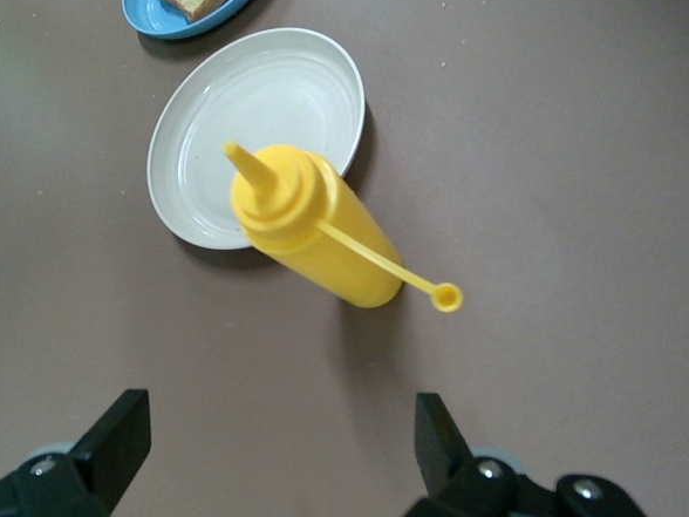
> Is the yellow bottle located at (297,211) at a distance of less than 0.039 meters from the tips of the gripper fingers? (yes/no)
no
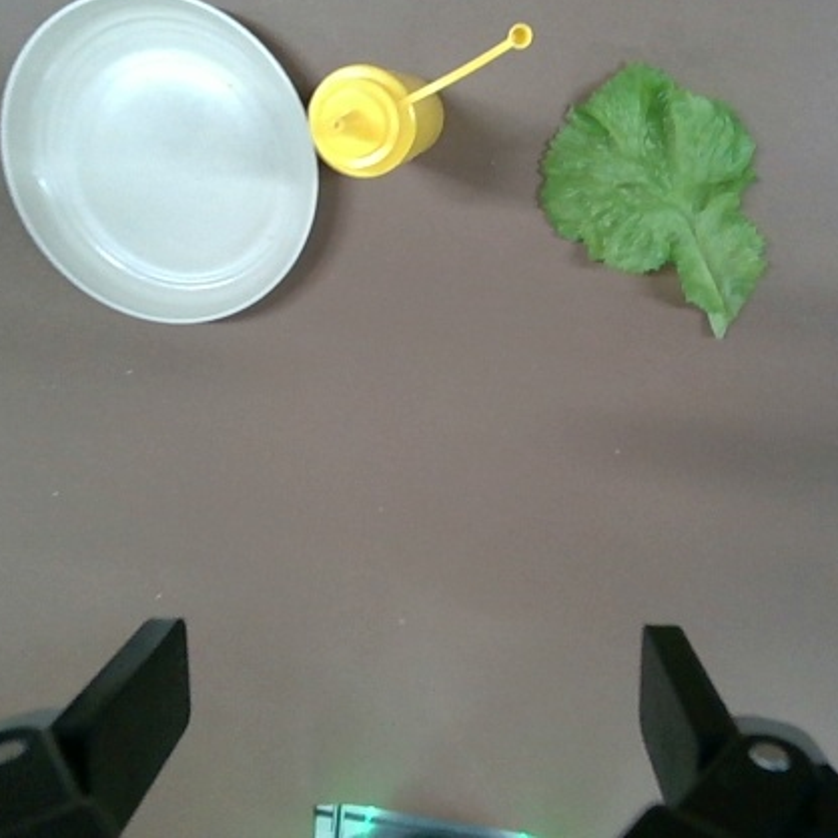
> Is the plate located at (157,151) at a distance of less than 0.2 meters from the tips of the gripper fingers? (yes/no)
no
